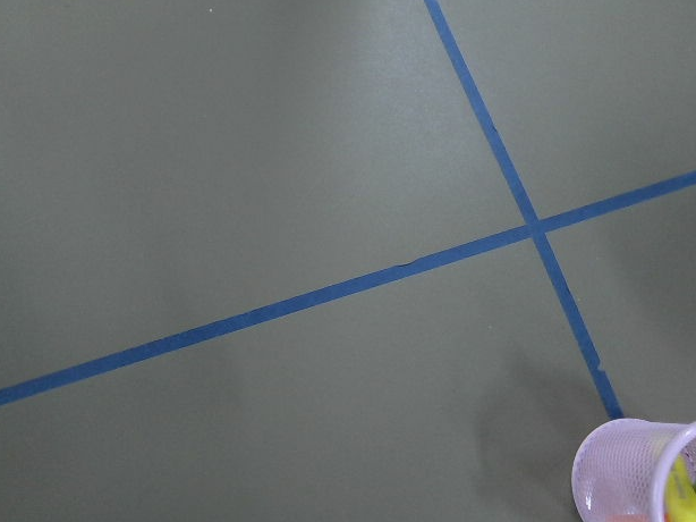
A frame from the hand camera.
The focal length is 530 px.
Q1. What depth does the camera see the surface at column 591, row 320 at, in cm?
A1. 35.9 cm

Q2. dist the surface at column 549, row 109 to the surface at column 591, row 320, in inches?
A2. 6.4 in

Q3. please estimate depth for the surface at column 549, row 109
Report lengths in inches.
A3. 15.7 in

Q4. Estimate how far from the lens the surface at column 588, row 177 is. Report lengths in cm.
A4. 38.6 cm

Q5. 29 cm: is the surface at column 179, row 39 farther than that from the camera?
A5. yes

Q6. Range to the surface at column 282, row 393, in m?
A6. 0.343 m

